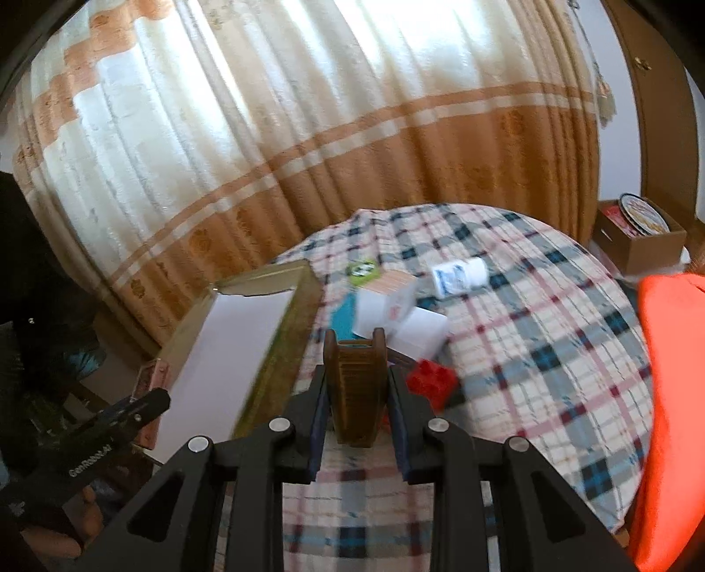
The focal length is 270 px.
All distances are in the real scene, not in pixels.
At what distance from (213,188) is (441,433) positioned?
2.333 ft

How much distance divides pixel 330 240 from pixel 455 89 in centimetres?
50.1

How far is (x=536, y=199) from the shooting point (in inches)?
24.55

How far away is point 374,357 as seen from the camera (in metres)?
0.112

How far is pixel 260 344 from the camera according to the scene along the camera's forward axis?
311mm

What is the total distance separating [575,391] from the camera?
0.138 m

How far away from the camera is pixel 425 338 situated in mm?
218

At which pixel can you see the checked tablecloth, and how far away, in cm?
(529, 343), 18.8 cm

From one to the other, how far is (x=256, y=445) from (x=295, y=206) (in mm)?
660

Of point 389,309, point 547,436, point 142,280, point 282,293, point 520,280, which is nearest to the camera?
point 547,436

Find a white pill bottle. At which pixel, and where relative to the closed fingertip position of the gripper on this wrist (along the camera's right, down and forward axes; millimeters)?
(458, 275), offset (98, -63, 117)

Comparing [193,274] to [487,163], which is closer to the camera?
[487,163]

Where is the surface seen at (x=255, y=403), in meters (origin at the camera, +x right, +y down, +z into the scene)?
(-0.081, 0.081, 0.198)

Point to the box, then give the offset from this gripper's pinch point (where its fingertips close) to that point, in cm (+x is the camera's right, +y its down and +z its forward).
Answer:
[247,335], offset (-14.3, 0.5, 20.4)

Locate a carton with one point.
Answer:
(639,233)

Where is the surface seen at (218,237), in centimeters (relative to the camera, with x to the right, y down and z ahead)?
(-42.6, -20.3, 74.7)

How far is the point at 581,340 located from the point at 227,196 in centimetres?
73.7

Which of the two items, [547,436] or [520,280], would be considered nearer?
[547,436]

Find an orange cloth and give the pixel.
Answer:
(674, 396)

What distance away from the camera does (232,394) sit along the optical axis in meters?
0.261

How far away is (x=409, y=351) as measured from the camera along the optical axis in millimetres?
214

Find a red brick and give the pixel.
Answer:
(431, 379)

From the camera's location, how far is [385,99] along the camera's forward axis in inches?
17.35
